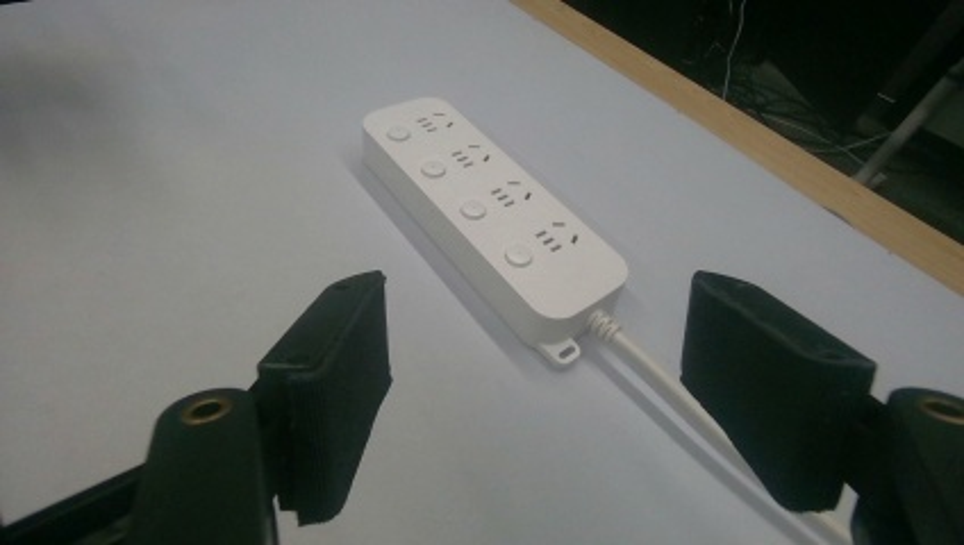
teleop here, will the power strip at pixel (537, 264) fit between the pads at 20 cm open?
yes
